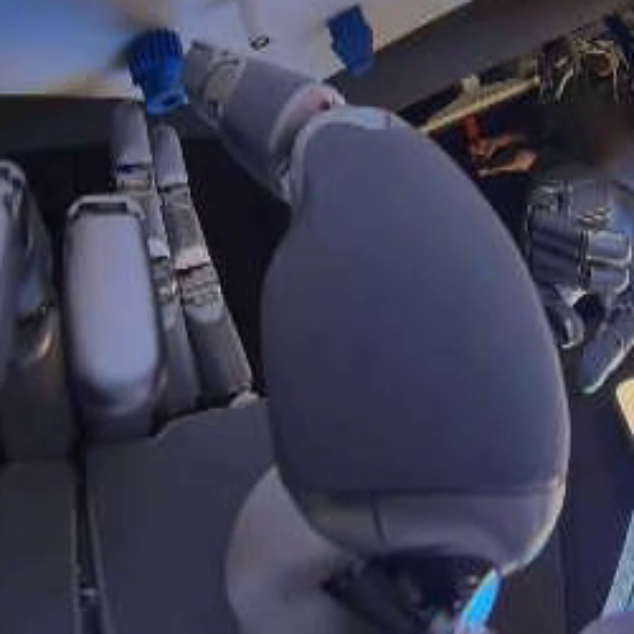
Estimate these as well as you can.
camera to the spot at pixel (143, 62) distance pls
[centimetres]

9.5 centimetres

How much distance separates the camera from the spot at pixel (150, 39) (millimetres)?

92 millimetres

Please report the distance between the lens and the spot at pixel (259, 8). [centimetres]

10.9 centimetres

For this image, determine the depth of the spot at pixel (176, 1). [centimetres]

8.3 centimetres

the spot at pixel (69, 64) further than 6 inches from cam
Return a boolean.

False

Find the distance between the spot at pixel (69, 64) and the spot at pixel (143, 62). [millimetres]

29 millimetres

